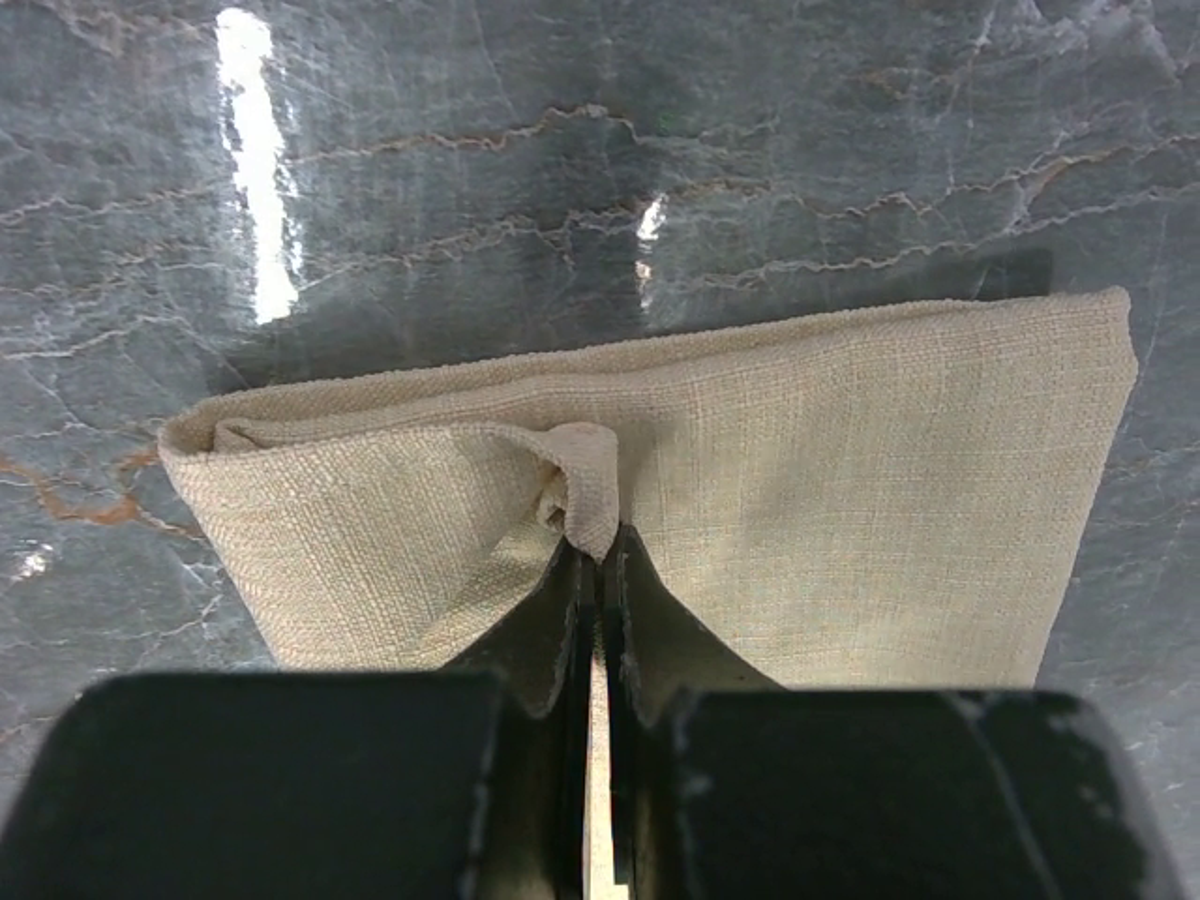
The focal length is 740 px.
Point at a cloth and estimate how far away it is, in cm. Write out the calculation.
Pixel: (859, 488)
Opposite edges: (215, 545), (1096, 485)
Span in the image = √((1096 - 215)² + (545 - 485)²) = 883 px
True span ≈ 17.8 cm
Depth = focal length · true span / span in the image = 740 · 17.8 / 883 = 14.9 cm
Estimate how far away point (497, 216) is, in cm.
11.7
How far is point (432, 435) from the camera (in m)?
0.13
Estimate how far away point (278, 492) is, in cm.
12.9
